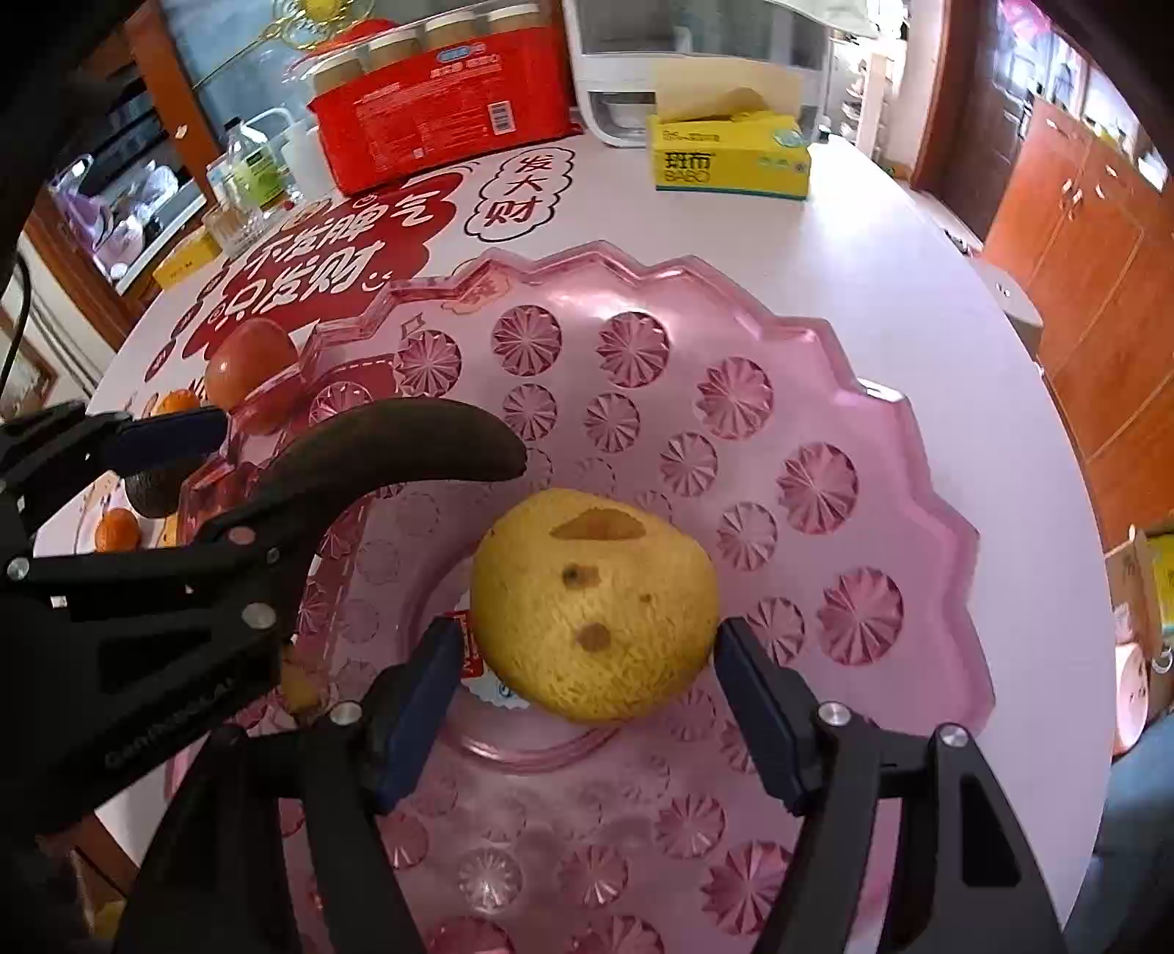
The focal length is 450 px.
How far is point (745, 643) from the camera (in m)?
0.096
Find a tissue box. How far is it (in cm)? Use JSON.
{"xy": [756, 153], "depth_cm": 25.4}
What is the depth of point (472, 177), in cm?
36.0
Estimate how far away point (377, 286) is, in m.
0.283
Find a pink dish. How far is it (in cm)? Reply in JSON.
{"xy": [654, 389], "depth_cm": 16.4}
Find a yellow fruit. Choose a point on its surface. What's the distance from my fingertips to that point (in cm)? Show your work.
Where the fingertips would meet: pixel (592, 629), depth ≈ 12.9 cm
Yellow fruit: pixel (593, 601), depth ≈ 9.3 cm
Ahead = object depth - fingertip depth = 9.3 - 12.9 = -3.6 cm
Right of the fingertips ≈ 0.0 cm
Down from the fingertips ≈ -1.6 cm
Total distance = sqrt(ahead^2 + right^2 + down^2) = sqrt((-3.6)^2 + 0.0^2 + (-1.6)^2) = 3.9 cm
